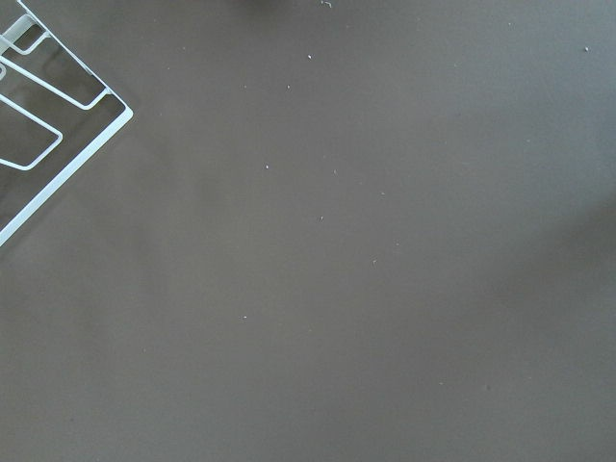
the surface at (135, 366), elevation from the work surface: 0.0 cm.
